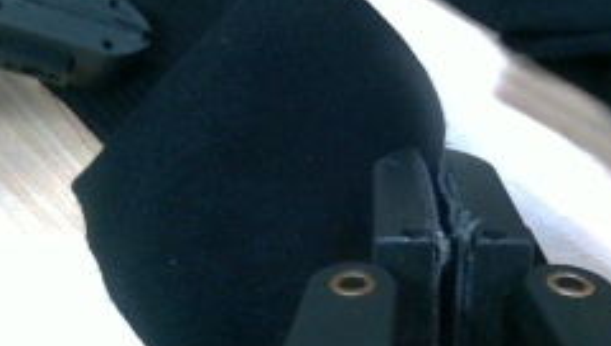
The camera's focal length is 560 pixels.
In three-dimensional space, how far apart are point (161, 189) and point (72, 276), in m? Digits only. 0.036
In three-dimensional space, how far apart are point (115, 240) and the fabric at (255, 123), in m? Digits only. 0.049
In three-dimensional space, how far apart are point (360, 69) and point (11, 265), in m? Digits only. 0.115
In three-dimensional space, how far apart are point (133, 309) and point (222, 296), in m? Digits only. 0.025
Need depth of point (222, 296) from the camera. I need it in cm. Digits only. 14.0
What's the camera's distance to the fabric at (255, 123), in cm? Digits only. 16.2
